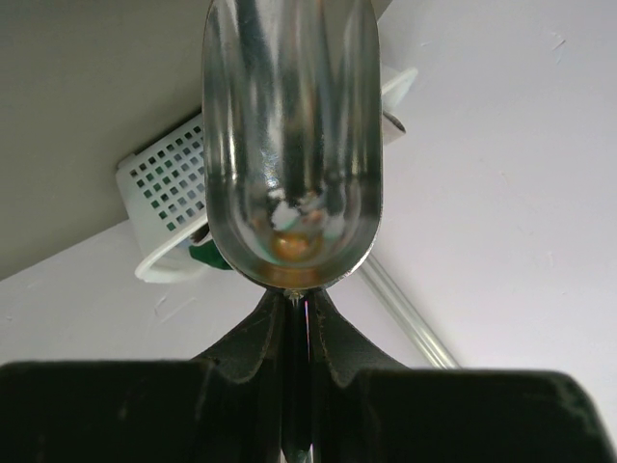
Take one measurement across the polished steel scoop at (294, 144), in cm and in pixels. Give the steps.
Physical span ≈ 5.3 cm
Edge pixels: (204, 144), (381, 144)
Span in the image = 381 − 204 = 177 px
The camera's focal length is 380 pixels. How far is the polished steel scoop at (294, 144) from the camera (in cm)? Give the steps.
Distance from the camera = focal length × physical span ÷ span in the image = 380 × 5.3 ÷ 177 = 11.4 cm
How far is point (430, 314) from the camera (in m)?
0.700
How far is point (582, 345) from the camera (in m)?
0.525
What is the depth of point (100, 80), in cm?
26.0
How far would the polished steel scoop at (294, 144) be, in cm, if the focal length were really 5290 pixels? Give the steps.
Distance from the camera = focal length × physical span ÷ span in the image = 5290 × 5.3 ÷ 177 = 158.4 cm
